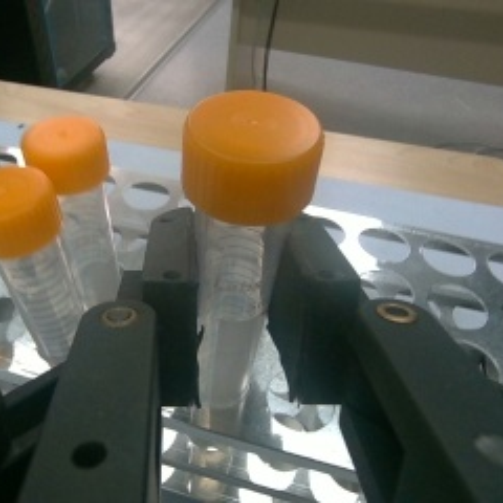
Someone says the orange-capped tube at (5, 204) is farther from the camera than the orange cap at (252, 133). Are they right?
yes
A horizontal scan of the image sees the orange cap at (252, 133) before the orange-capped tube. At which edge, left or right, does the scan finish?
left
In a left-right mirrored copy of this photo, which side shows the orange-capped tube, left or right?
right
Suppose a person claims the orange-capped tube is closer to the lens than the orange cap at (252, 133). Is that person wrong or right?
wrong
